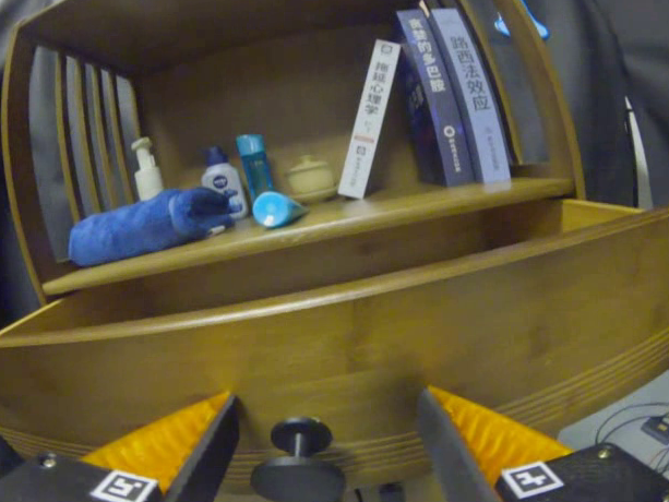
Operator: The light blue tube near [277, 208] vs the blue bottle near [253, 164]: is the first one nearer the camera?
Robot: yes
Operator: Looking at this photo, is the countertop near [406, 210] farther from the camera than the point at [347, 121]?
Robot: no
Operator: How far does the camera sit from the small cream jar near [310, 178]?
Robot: about 0.542 m
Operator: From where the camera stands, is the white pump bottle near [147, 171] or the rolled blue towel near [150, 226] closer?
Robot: the rolled blue towel
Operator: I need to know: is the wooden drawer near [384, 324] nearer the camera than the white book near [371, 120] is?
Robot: yes
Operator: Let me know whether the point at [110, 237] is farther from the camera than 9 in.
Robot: yes
